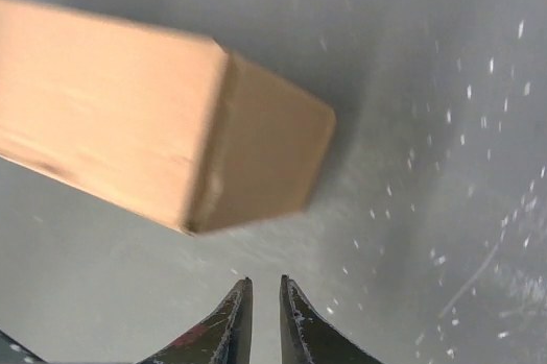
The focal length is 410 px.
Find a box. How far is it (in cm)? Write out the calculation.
Location: (149, 118)
Endpoints: (89, 192), (150, 26)
Size in the image = sqrt((150 - 89)**2 + (192 - 26)**2) = 177 px
True size ~ 5.2 cm
Distance from the camera = focal length * true size / size in the image = 410 * 5.2 / 177 = 12.0 cm
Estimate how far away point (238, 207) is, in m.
0.13
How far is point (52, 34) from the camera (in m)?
0.12
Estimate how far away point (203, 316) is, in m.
0.23
